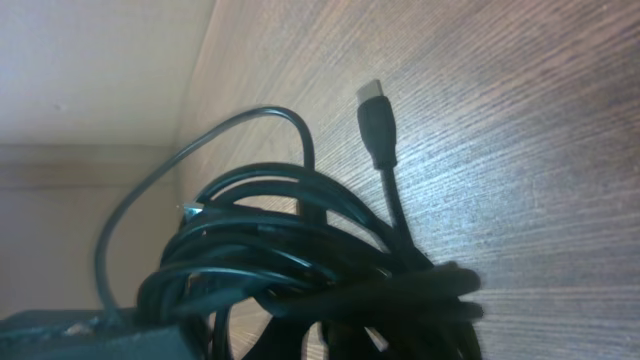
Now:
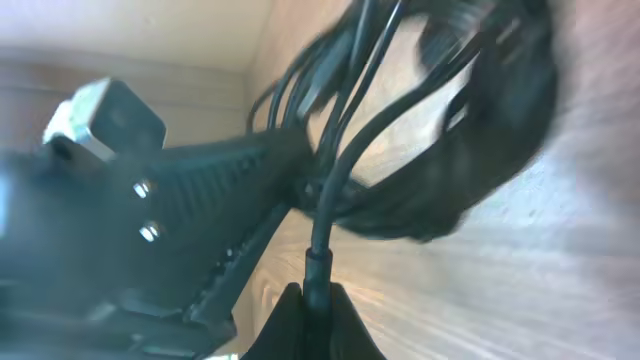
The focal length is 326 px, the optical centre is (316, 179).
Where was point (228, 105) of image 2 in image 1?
[155, 180]
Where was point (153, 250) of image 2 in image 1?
moved
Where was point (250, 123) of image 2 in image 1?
[180, 196]
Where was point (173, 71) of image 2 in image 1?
[91, 152]
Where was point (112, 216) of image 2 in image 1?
moved
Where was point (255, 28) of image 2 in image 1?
[175, 103]
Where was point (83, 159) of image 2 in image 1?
moved
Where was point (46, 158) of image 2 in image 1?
moved
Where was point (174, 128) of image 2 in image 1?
[95, 211]
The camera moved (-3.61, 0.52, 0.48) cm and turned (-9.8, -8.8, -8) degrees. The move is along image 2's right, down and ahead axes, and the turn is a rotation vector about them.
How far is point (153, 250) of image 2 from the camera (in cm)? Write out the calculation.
In image 1: it moved, so can't triangulate
Depth by eye ≈ 9.5 cm
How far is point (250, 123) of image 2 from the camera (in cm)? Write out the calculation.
In image 1: (180, 196)
Lens distortion: small
Corrected for the turn = (180, 196) rotated by (9.8, 8.8, 8) degrees = (237, 126)
Parallax in x = 237 - 250 = -13 px
Pixels from centre = 237 - 316 = -79 px
Depth = (focal length × move right - pixels from centre × move ahead) / parallax = (326 × (-3.61) - (-79) × 0.48) / (-13) = (-1176.86 - (-37.92)) / (-13) = -1138.94 / (-13) = 87.6 cm
